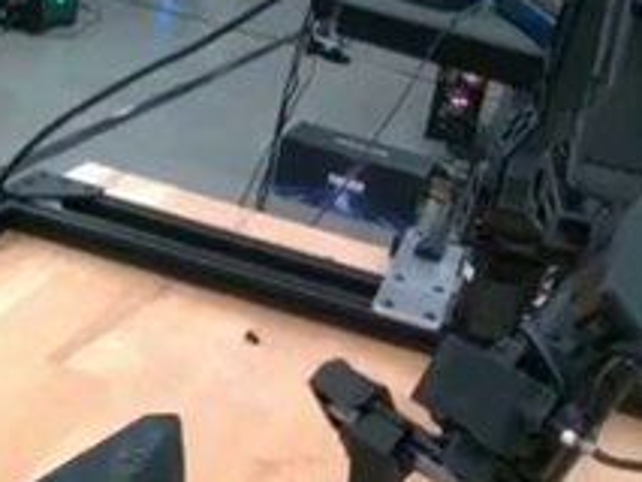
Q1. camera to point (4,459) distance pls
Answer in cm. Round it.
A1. ~48 cm.

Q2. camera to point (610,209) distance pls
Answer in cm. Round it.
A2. ~45 cm.

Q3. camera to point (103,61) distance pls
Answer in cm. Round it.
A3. ~453 cm.

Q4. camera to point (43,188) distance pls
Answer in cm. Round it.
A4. ~77 cm.

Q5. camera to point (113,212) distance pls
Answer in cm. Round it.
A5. ~77 cm.

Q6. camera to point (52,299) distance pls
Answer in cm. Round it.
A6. ~64 cm.

